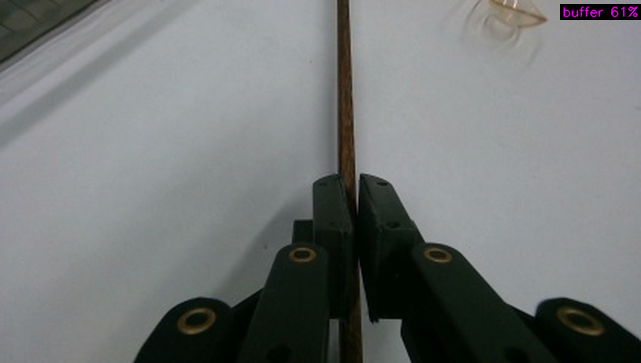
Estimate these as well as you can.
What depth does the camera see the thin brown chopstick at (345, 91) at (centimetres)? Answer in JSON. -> {"estimate_cm": 13.6}
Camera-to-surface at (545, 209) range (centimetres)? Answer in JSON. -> {"estimate_cm": 12.9}
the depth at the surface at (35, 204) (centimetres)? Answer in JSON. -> {"estimate_cm": 11.7}
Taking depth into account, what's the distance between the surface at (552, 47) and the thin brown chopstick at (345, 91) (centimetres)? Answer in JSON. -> {"estimate_cm": 11.3}
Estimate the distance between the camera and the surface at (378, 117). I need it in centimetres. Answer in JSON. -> {"estimate_cm": 14.0}
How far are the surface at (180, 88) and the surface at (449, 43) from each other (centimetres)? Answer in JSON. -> {"estimate_cm": 12.7}
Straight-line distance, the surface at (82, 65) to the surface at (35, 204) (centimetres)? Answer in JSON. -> {"estimate_cm": 6.4}
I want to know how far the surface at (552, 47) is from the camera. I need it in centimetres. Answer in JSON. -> {"estimate_cm": 16.3}
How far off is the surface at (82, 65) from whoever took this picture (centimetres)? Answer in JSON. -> {"estimate_cm": 14.1}
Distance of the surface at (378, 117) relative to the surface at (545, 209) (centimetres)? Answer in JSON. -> {"estimate_cm": 7.6}
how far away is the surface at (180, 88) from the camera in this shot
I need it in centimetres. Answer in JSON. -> {"estimate_cm": 14.0}
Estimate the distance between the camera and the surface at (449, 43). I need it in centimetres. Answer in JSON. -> {"estimate_cm": 15.9}
